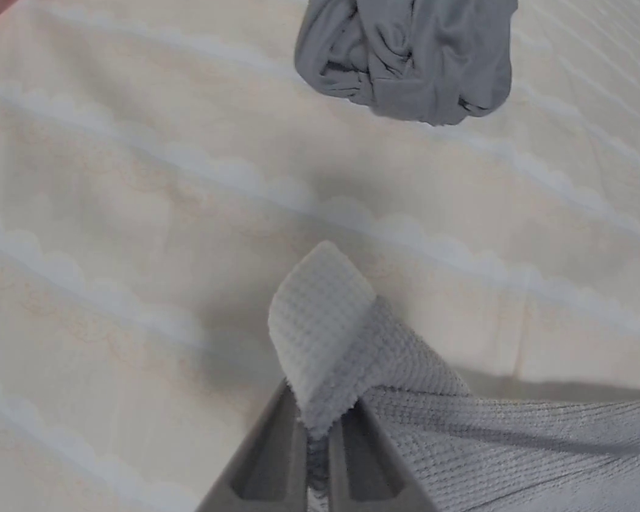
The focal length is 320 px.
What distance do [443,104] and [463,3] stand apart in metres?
0.06

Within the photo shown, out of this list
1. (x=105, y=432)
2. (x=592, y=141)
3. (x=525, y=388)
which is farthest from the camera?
(x=592, y=141)

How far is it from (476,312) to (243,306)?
11.8 centimetres

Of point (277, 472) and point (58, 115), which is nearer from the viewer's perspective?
point (277, 472)

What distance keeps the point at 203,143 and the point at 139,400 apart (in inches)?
4.98

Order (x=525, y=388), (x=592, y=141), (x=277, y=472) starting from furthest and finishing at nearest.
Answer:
(x=592, y=141)
(x=525, y=388)
(x=277, y=472)

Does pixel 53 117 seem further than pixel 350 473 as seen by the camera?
Yes

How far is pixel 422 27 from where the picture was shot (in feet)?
0.44

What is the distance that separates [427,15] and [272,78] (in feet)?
0.31

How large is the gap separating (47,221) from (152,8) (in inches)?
6.26

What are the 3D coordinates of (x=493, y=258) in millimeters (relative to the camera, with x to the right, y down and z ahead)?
(97, 3, 164)

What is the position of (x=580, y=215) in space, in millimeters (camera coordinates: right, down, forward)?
(184, -23, 184)

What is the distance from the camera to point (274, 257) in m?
0.14

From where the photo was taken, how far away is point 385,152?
0.540ft

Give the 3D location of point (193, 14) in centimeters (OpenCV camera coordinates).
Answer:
(-8.5, -15.8, 16.4)

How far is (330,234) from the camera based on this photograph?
0.15 metres

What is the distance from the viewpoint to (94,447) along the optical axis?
116 millimetres

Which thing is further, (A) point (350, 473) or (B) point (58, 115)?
(B) point (58, 115)

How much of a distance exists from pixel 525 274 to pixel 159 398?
0.20m

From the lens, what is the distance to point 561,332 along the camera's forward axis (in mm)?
165

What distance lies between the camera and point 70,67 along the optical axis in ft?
0.47

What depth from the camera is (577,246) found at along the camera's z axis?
17.8cm

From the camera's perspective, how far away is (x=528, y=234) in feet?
0.56
